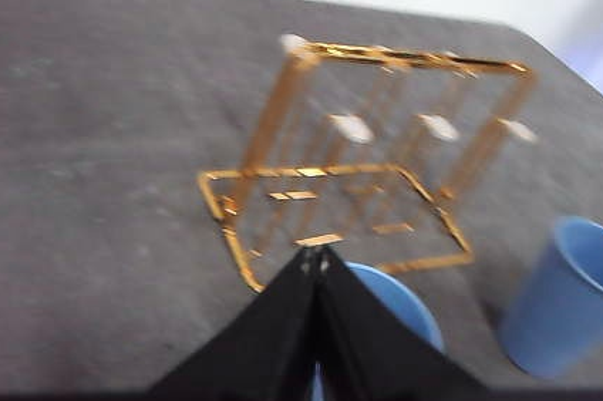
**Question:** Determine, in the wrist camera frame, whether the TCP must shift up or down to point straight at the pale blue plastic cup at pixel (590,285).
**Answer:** Down, in the image.

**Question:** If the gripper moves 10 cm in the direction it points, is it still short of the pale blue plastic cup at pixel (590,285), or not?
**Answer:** Yes.

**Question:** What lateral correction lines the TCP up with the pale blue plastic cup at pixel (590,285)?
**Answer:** Should be 18.6 cm to the right.

